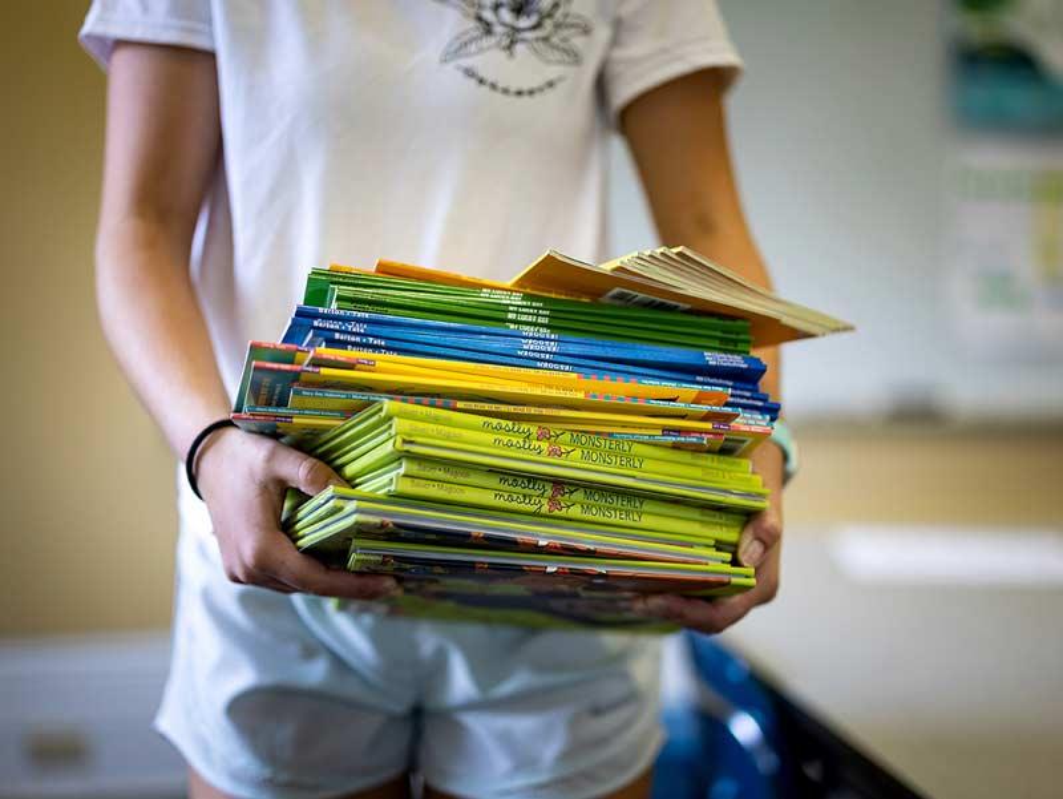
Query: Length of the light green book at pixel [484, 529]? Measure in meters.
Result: 0.247 m
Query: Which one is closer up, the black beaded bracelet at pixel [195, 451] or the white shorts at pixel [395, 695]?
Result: the black beaded bracelet
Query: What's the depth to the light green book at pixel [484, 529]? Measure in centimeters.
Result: 73.2 cm
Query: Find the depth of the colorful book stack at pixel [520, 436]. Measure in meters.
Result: 0.745 m
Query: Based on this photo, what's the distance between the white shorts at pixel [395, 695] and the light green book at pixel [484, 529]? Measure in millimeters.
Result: 271 mm
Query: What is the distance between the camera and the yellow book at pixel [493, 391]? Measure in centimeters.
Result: 74.3 cm
